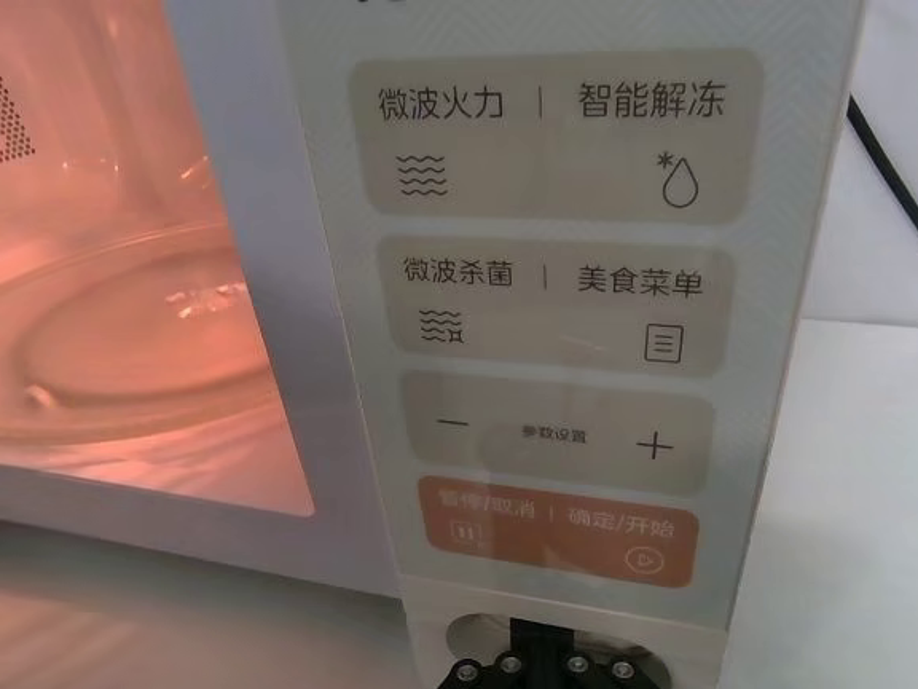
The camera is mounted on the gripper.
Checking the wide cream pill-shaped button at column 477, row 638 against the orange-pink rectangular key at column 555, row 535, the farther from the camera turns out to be the wide cream pill-shaped button.
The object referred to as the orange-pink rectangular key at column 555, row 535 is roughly 59 mm long.
